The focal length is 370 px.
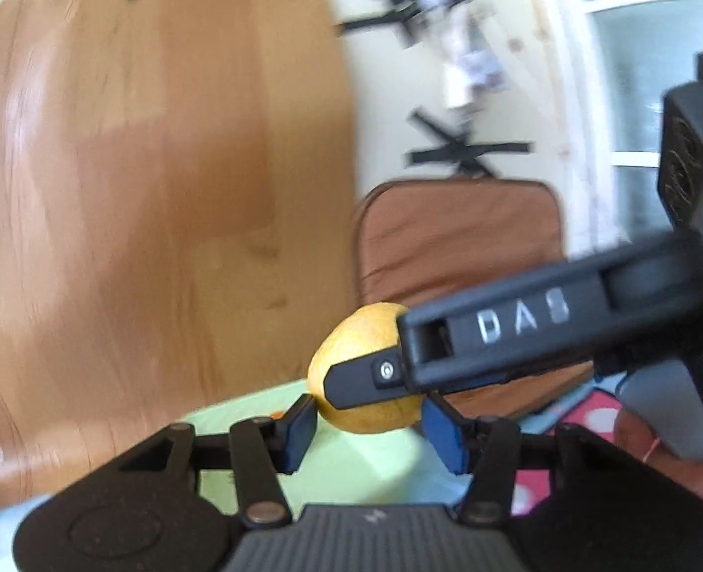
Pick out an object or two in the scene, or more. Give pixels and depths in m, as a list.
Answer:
- green tray [346, 466]: 0.266 m

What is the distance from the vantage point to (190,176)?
288 millimetres

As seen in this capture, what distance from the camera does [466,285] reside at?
0.432 m

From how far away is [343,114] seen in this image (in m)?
0.327

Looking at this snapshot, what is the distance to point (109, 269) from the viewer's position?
0.276 m

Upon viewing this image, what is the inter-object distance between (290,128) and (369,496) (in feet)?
0.975

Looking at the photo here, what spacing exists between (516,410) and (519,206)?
293 mm

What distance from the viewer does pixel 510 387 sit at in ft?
1.047

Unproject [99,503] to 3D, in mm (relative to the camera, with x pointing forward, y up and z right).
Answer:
(50, -40, -50)

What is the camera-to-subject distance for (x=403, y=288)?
400 millimetres

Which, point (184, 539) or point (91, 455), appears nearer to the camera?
point (184, 539)

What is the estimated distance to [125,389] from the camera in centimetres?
30.4

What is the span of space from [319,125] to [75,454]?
1.360 ft

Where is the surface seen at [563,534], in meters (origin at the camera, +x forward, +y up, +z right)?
(0.043, -0.041, 0.035)

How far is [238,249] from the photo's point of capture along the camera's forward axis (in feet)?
1.078

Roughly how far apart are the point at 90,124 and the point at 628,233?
0.715m

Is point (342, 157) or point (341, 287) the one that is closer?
point (342, 157)

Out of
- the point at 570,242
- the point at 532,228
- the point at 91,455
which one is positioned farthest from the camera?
the point at 570,242
